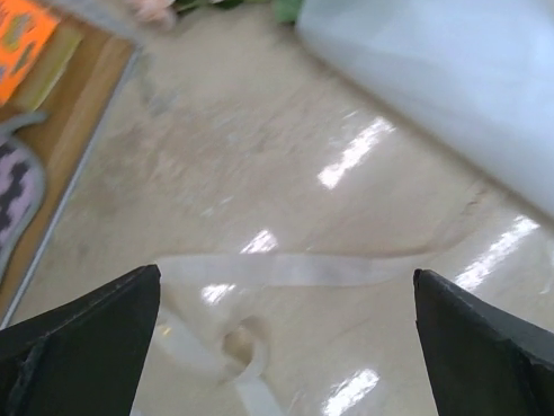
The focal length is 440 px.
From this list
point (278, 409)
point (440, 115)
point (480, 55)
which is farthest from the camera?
point (278, 409)

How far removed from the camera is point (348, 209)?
1.099 ft

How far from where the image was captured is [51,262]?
37.0 cm

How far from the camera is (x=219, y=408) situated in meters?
0.344

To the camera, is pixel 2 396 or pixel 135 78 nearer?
pixel 2 396

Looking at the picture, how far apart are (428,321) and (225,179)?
0.245 meters

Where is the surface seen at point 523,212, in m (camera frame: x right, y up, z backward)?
(0.184, -0.003, -0.315)

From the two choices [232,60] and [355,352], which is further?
[232,60]

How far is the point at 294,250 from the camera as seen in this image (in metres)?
0.340

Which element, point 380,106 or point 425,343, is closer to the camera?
point 425,343

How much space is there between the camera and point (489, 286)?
0.317 m

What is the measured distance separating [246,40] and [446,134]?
17.4 cm

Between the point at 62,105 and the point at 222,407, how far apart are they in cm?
26.9

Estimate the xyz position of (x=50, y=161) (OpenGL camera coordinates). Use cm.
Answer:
(-17.9, 3.7, -35.8)

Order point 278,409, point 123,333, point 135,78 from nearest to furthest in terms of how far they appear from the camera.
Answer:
point 123,333, point 278,409, point 135,78

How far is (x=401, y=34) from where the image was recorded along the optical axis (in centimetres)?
27.3

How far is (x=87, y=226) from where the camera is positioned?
36.6 cm

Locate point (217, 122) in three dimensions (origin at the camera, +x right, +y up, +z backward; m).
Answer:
(-0.047, 0.068, -0.353)

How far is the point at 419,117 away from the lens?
30.0 cm

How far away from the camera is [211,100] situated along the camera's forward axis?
1.164 ft

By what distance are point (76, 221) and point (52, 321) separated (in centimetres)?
29.4

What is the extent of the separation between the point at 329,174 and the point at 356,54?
90mm

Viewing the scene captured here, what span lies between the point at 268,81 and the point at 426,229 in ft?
0.551
